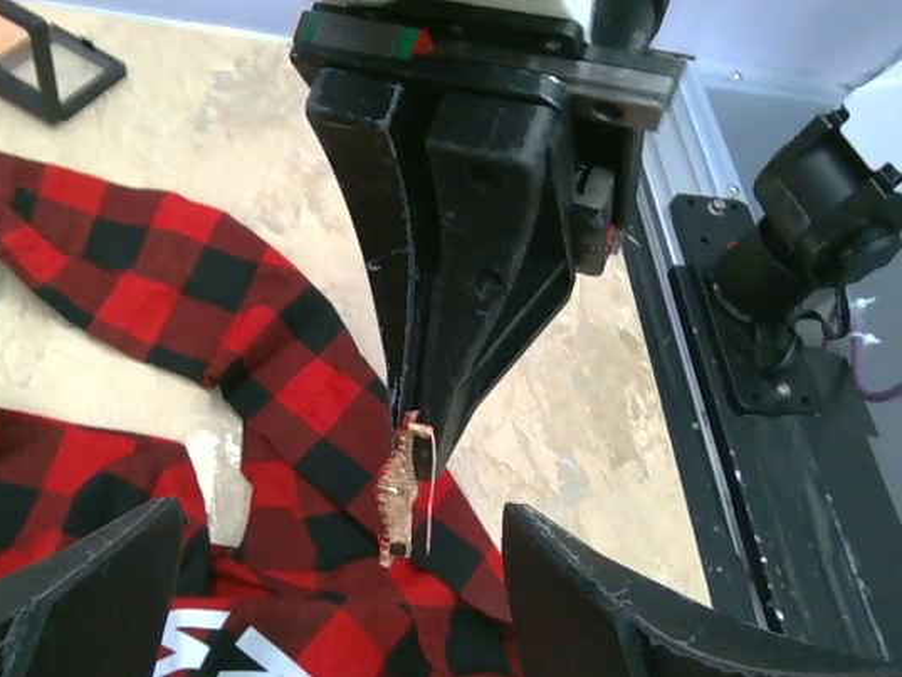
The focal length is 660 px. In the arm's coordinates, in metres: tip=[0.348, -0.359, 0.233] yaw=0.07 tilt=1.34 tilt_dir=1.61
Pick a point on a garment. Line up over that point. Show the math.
Garment: pixel (325, 676)
Spot straight below the gripper: (304, 629)
Error right in the image: about 0.010 m
Error up in the image: about -0.017 m
Image right, in the arm's axes = (cos(yaw), sin(yaw)) = (cos(0.07), sin(0.07)) = (0.998, 0.070)
Image up, in the arm's axes = (-sin(yaw), cos(yaw)) = (-0.070, 0.998)
Move = error right * image right + error up * image up = 0.010 * (0.998, 0.070) + (-0.017) * (-0.070, 0.998) = (0.011, -0.016) m
New position = tip + move = (0.348, -0.359) + (0.011, -0.016) = (0.359, -0.375) m
Length of the move = sqrt(0.011^2 + (-0.016)^2) = 0.019 m
Lined up before the move (within 0.02 m)? 0.019 < 0.02, so yes
